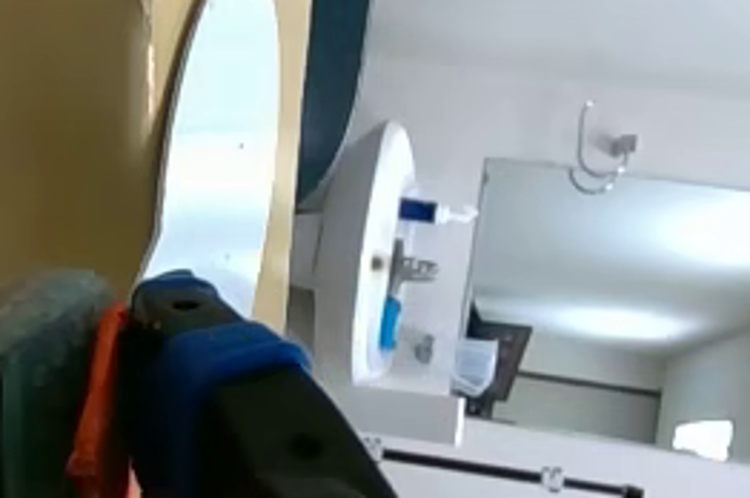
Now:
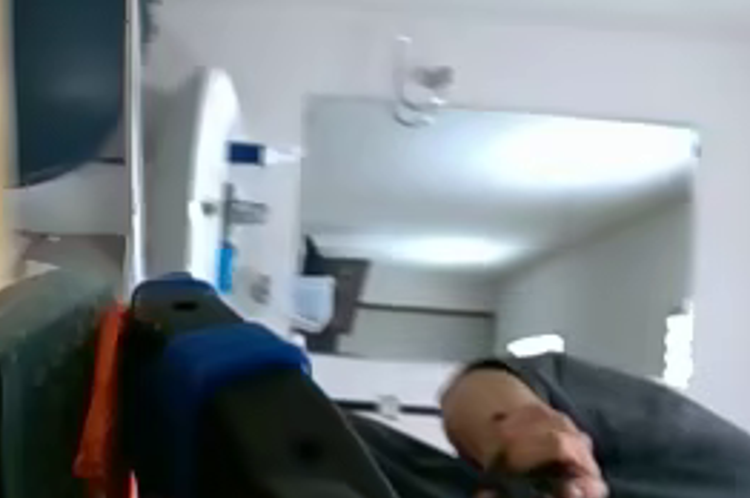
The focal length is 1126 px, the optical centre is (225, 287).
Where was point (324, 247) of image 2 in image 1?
[487, 311]
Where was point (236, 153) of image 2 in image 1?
[408, 209]
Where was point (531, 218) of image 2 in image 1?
[709, 297]
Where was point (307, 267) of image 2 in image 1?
[471, 330]
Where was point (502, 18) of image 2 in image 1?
[692, 88]
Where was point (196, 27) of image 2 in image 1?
[380, 83]
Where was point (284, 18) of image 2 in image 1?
[465, 78]
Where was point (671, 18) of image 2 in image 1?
out of view
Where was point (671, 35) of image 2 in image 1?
out of view
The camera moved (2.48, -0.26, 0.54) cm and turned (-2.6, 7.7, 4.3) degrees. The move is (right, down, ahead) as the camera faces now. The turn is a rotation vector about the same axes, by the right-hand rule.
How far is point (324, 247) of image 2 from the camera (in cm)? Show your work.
Same point in image 1: (487, 311)
Lens distortion: small
Without the rotation = (487, 311) rotated by (2.6, -7.7, -4.3) degrees = (331, 246)
Parallax in x = 331 − 324 = 7 px, too small to triangulate
Estimated depth ≈ 329.4 cm
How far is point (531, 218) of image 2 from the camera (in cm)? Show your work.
Same point in image 1: (709, 297)
Lens distortion: small
Without the rotation = (709, 297) rotated by (2.6, -7.7, -4.3) degrees = (537, 217)
Parallax in x = 537 − 531 = 6 px, too small to triangulate
Estimated depth ≈ 307.9 cm
